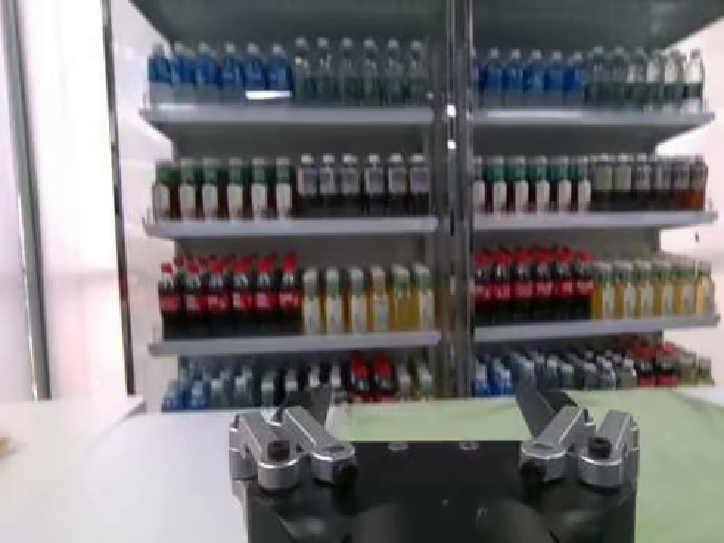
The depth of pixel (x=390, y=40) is 1.53 m.
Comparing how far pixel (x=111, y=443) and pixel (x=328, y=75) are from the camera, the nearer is pixel (x=111, y=443).
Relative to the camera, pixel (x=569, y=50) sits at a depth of 1.60 m.
